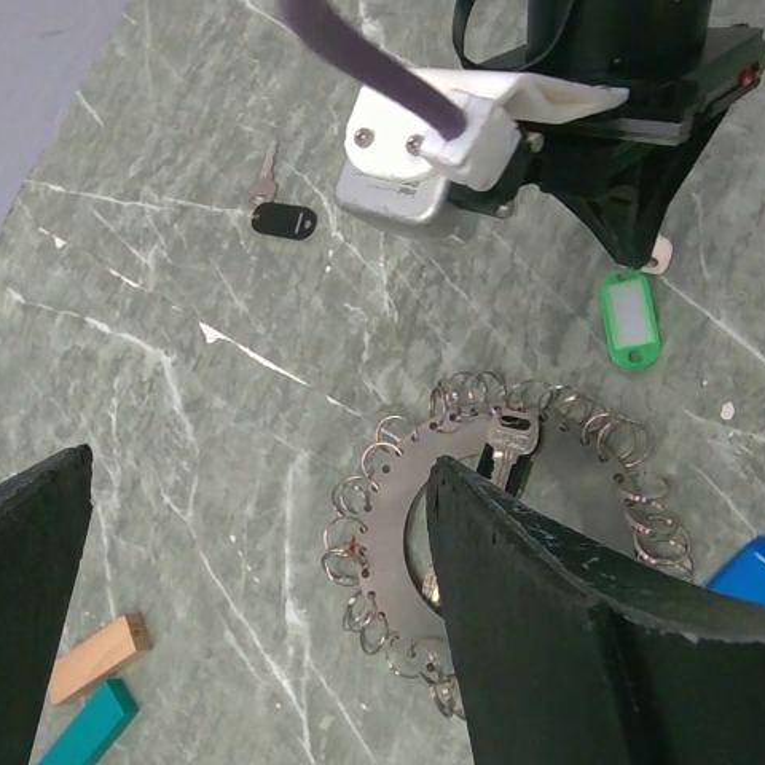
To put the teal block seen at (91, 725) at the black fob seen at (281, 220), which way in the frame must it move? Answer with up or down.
Up
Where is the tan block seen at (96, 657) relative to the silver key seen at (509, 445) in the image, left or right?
Left
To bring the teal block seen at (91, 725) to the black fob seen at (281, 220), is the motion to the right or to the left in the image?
Right
